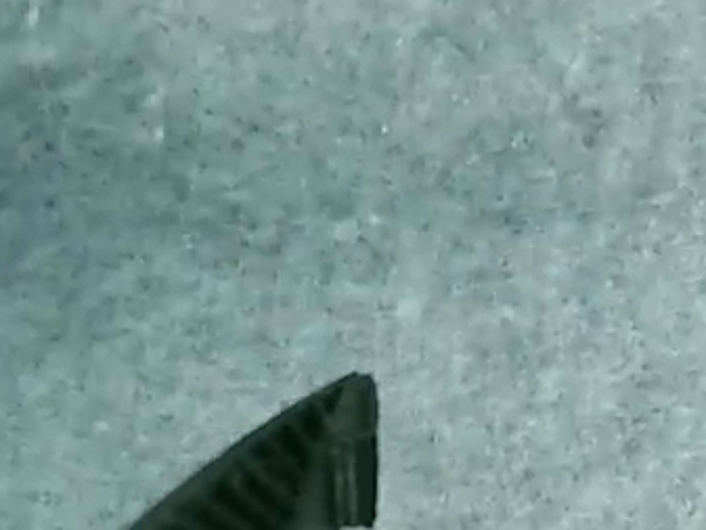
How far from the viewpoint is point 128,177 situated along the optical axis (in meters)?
0.195

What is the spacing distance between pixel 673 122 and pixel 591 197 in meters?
0.023

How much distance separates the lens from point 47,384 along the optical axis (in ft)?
0.651

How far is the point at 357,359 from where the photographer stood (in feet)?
0.640

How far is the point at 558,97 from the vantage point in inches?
7.48

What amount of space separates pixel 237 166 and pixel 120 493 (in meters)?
0.070

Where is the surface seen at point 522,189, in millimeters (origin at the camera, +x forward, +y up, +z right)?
(191, 16, 35)

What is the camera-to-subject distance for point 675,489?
0.194 m

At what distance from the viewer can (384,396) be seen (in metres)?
0.195

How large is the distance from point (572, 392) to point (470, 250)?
37mm

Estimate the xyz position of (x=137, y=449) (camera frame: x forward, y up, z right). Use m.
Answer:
(0.198, -0.037, -0.043)

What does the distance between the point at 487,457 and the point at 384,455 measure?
21 mm

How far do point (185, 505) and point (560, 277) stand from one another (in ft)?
0.359

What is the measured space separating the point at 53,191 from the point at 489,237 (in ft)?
0.287

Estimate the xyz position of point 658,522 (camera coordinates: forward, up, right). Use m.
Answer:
(0.194, -0.054, 0.064)

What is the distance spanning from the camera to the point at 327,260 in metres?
0.194

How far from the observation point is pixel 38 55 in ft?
0.638

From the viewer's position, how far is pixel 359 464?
0.118 metres
